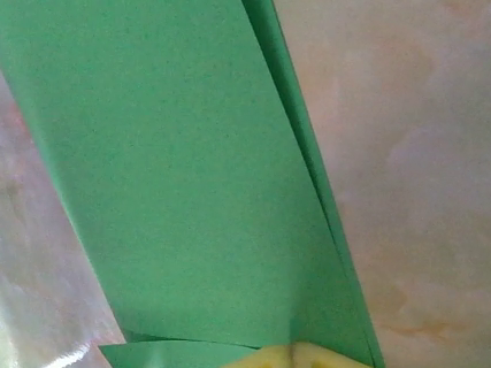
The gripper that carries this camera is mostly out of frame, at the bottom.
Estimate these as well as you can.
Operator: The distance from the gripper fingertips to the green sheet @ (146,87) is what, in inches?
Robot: 2.6 inches
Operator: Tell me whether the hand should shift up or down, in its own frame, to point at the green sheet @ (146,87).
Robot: up
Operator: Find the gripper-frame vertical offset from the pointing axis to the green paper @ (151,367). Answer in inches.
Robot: 1.6 inches down
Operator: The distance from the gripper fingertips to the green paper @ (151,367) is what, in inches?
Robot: 2.8 inches
